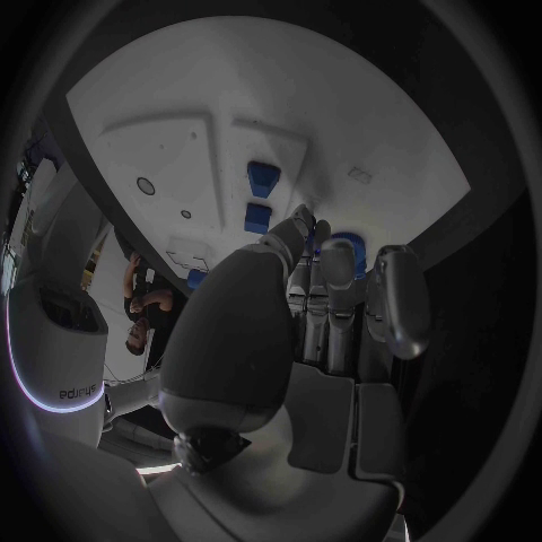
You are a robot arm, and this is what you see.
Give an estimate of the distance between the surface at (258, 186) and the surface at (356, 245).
4.8 inches
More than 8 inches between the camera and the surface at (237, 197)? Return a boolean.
false
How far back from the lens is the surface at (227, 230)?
7.2 inches
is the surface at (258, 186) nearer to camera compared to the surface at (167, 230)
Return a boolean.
true
